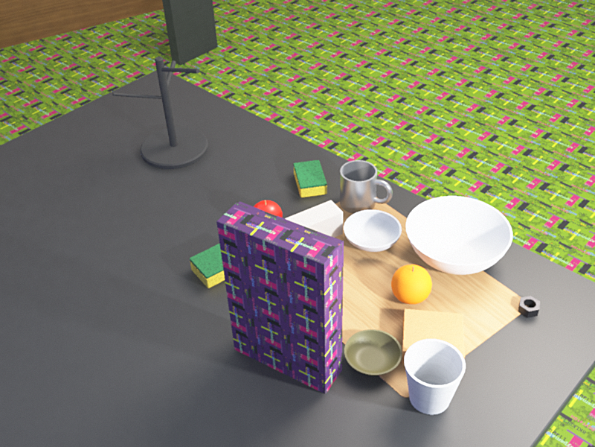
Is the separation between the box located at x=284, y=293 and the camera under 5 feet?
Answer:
yep
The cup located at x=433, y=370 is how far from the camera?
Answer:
3.5 feet
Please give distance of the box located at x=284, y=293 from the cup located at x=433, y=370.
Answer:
0.9 feet
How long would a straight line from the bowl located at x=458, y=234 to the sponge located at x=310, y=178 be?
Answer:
1.1 feet
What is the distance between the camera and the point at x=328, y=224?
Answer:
4.4 feet
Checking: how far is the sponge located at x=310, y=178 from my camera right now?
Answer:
4.8 feet
